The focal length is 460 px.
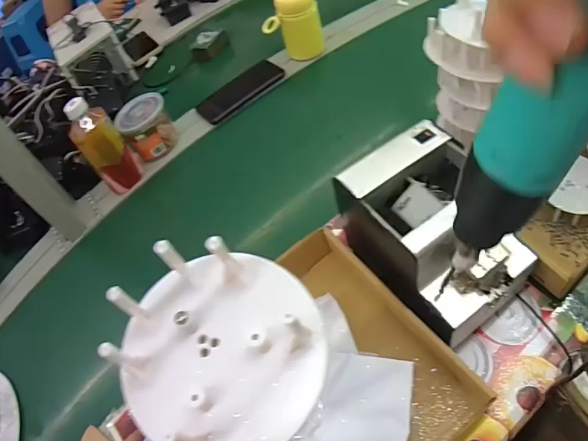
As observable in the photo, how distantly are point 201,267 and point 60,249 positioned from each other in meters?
0.583

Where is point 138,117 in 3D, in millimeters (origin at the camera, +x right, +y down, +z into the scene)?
(-251, -169, 696)

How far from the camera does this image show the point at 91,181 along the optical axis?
2.494 feet

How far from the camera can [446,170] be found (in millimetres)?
496

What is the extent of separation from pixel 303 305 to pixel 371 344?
0.306 m

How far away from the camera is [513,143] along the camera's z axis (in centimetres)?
12.8

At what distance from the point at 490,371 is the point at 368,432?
15.3 cm

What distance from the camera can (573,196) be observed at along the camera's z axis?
493 mm

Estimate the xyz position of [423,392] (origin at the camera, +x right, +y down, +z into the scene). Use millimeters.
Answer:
(132, 179, 439)

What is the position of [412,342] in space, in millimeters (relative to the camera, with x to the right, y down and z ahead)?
(124, 129, 462)

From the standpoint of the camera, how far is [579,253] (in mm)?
491

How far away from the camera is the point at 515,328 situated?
0.466 meters

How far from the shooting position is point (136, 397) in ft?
0.671

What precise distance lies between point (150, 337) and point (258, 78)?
65.4 centimetres

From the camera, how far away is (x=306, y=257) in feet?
1.798

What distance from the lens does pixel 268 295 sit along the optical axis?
0.723 ft
